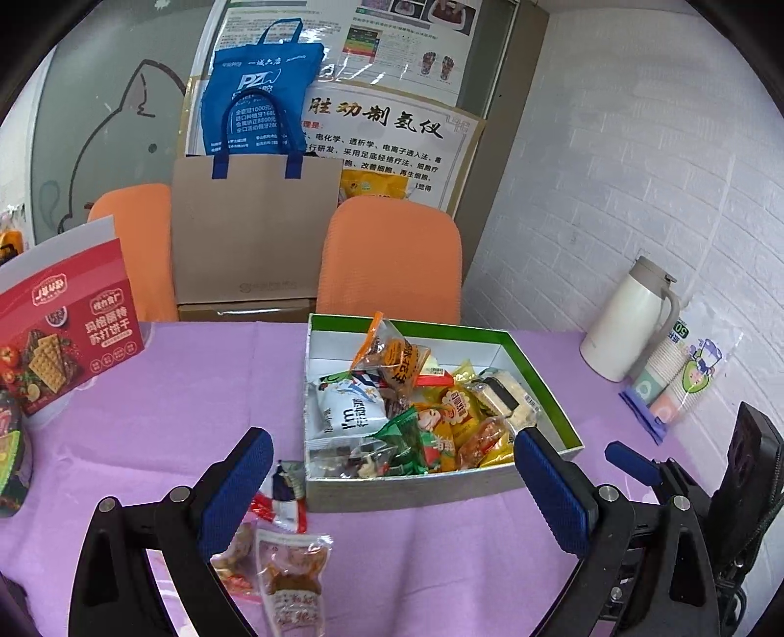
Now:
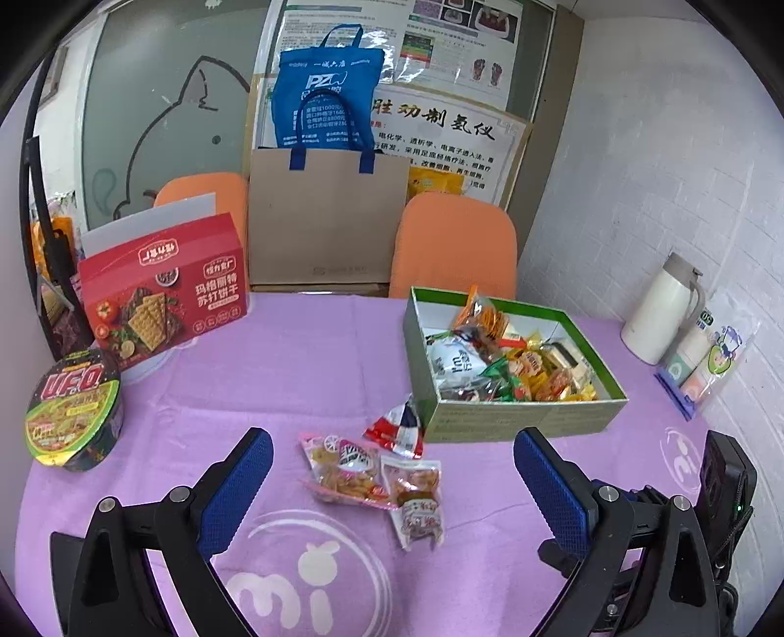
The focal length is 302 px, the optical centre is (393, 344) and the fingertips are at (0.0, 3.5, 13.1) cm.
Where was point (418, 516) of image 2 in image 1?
[288, 611]
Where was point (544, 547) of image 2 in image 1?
out of view
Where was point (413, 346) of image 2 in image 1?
[302, 393]
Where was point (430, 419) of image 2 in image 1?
[306, 494]
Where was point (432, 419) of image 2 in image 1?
[309, 494]
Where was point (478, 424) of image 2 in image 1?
[372, 497]
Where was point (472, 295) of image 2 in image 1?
[376, 325]
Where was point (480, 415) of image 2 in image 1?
[370, 490]
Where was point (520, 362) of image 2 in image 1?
[436, 411]
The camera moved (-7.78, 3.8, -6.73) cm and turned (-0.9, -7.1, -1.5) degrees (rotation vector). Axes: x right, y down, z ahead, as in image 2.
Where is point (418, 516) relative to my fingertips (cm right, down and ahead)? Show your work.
In image 1: (288, 611)
Lens distortion: too large to triangulate
Estimated depth: about 21.1 cm
Right of the camera: about 2.0 cm
Down from the camera: about 13.6 cm
Offset = (right, down, depth) - fingertips = (2.0, 13.6, 21.1) - (0.0, 3.5, 13.1) = (2.0, 10.1, 8.0) cm
Would closing now pinch that exact spot? no
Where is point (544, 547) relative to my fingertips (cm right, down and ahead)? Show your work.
In image 1: out of view, so can't triangulate
Estimated depth: about 14.1 cm
Right of the camera: about 9.5 cm
Down from the camera: about 12.8 cm
Offset = (right, down, depth) - fingertips = (9.5, 12.8, 14.1) - (0.0, 3.5, 13.1) = (9.5, 9.3, 1.0) cm
Would closing now pinch that exact spot? no
